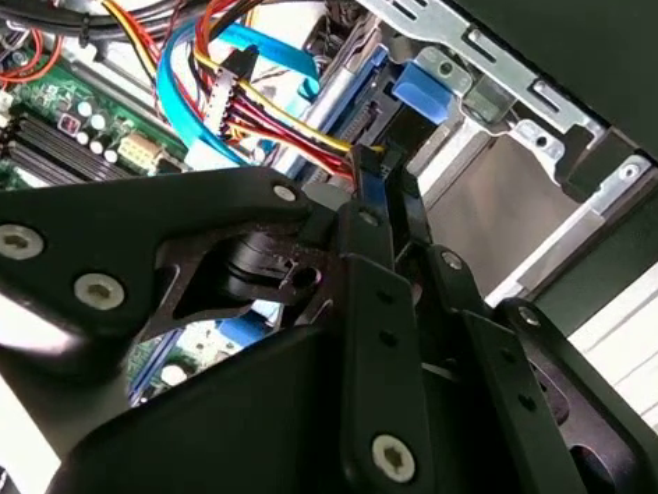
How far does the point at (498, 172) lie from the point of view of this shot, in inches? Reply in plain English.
The point at (498, 172) lies at roughly 11.0 in from the camera.
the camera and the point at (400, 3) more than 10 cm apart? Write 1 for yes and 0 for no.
1
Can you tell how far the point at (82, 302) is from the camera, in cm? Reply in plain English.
The estimated depth of the point at (82, 302) from the camera is 6.8 cm.
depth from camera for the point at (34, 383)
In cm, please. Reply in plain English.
Along the camera's viewing axis, the point at (34, 383) is 6.8 cm out.
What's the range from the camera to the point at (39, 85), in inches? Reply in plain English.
The z-distance from the camera to the point at (39, 85) is 12.3 in.
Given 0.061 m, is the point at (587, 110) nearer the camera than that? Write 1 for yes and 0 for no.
0
